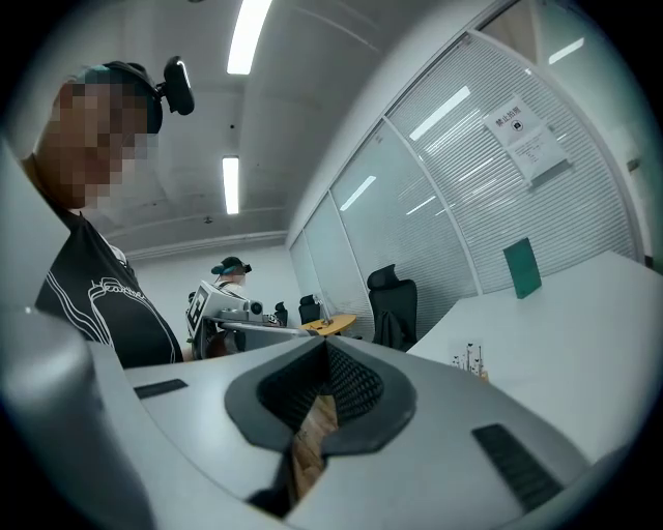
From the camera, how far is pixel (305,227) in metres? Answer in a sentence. It's roughly 2.98 meters from the lens.
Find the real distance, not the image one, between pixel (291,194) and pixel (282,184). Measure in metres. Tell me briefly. 0.35 meters
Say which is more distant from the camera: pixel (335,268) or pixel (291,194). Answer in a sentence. The farther one is pixel (291,194).
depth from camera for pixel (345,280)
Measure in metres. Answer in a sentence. I'd estimate 2.13 meters.
